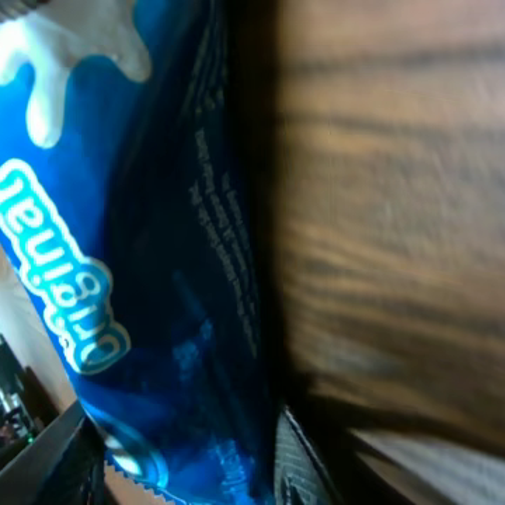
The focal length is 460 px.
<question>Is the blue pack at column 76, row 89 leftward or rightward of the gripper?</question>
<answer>left</answer>
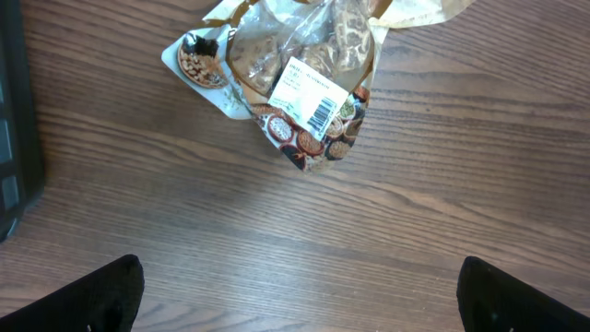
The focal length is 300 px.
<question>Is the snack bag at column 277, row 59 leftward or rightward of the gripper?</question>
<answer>left</answer>
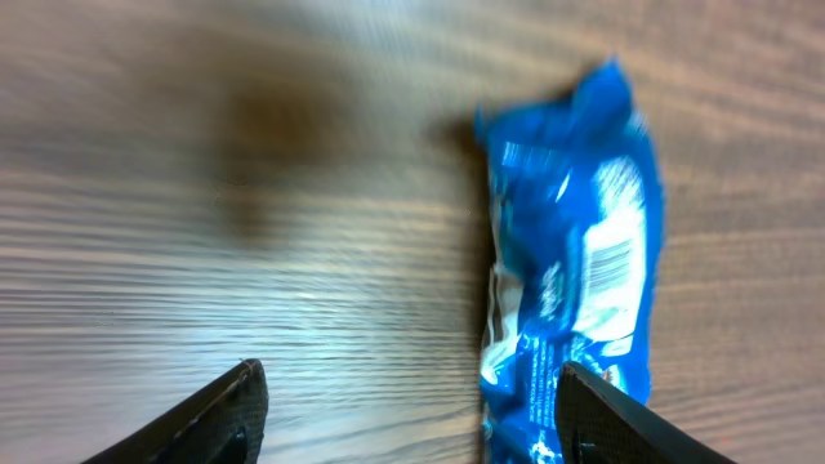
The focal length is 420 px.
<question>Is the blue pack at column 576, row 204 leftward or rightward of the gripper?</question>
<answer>right</answer>
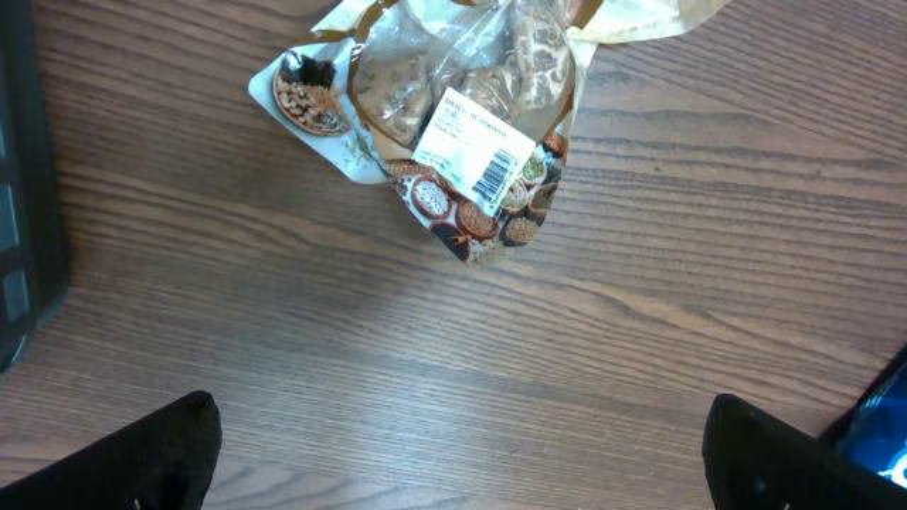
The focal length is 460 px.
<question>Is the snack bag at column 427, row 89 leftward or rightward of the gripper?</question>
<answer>left</answer>
